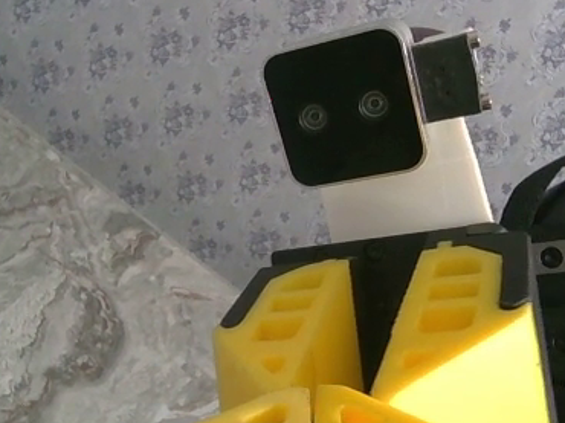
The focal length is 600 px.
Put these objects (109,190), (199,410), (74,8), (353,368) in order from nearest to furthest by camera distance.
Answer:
(353,368) → (199,410) → (74,8) → (109,190)

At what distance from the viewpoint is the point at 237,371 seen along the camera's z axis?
0.385 ft

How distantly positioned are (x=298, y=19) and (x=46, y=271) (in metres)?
0.36

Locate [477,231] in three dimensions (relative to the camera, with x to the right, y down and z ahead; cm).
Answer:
(5.4, 0.5, 16.3)

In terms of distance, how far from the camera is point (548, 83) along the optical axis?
0.60 m

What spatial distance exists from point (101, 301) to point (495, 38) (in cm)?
46.9

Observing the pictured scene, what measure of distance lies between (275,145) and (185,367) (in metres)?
0.27

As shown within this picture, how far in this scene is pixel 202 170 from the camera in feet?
2.45

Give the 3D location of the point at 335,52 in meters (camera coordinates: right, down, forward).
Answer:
(0.015, -0.045, 0.168)

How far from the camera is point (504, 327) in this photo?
0.11 metres

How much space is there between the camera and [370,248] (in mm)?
175

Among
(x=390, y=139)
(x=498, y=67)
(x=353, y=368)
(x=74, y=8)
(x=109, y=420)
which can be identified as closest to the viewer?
(x=353, y=368)

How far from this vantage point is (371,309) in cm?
17.3

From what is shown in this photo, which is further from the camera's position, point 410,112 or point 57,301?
point 57,301

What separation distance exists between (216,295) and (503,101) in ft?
1.23

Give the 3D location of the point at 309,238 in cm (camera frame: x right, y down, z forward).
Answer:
(3.3, 3.4, 74.1)

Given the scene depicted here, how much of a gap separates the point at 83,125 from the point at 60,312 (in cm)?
30.7

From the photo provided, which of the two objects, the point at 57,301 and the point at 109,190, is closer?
the point at 57,301

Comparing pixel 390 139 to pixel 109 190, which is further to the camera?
pixel 109 190

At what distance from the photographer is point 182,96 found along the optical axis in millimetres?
718

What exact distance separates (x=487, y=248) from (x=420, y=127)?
0.139ft

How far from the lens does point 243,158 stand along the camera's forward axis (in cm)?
72.5

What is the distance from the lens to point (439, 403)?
0.10 metres
